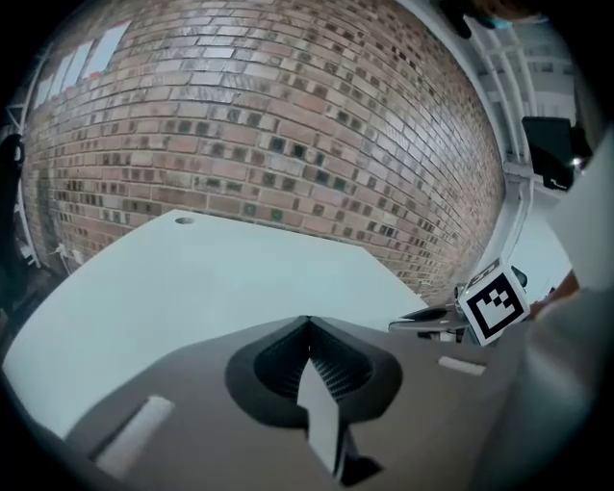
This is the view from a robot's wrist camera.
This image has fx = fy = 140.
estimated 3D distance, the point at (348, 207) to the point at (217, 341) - 60.4 cm
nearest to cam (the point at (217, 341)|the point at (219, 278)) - the point at (217, 341)
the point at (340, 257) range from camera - 47.5 cm
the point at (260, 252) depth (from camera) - 34.5 cm
